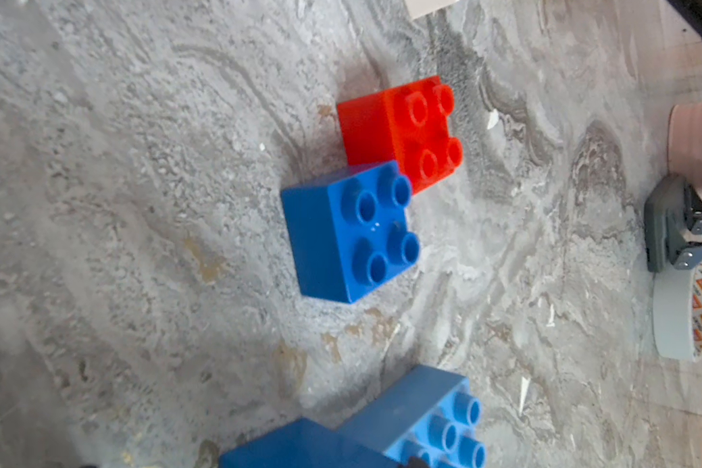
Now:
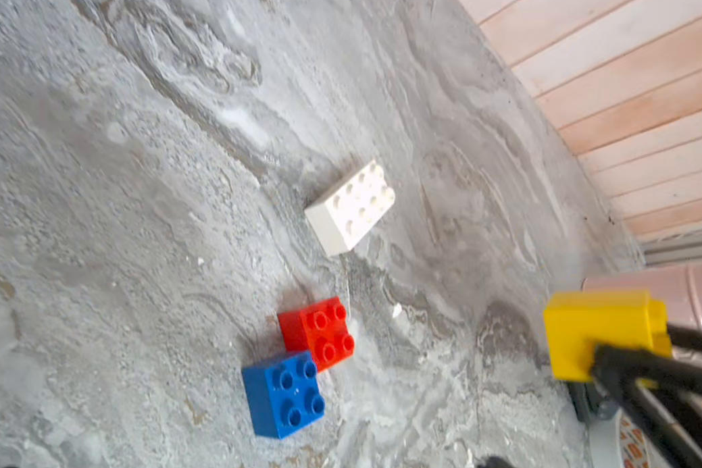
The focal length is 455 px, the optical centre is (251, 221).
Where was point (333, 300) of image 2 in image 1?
[432, 82]
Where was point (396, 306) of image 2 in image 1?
[492, 114]
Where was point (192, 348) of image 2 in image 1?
[196, 148]
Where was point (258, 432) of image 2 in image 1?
[306, 291]
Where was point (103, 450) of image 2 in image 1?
[28, 331]
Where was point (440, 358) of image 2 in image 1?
[534, 190]
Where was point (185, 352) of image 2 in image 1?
[183, 154]
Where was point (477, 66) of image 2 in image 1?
out of view
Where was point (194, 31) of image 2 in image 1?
out of view
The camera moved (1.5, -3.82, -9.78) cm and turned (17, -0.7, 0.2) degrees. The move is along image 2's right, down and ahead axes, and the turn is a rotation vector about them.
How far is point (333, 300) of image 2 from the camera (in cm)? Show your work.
In image 1: (432, 82)
Lens distortion: small, but non-square pixels can throw off triangulation
Depth ≈ 24.9 cm
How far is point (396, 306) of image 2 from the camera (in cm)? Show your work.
In image 1: (492, 114)
Lens distortion: small
Without the rotation = (492, 114) rotated by (-17, 0.7, -0.2) degrees = (493, 250)
Shift in x = 493 - 396 = 97 px
Pixels from centre = 493 - 251 = 242 px
Depth = (focal length · move right - pixels from centre · move ahead) / shift = (455 · 1.5 - 242 · (-9.78)) / 97 = (682.5 - (-2366.76)) / 97 = 3049.26 / 97 = 31.4 cm
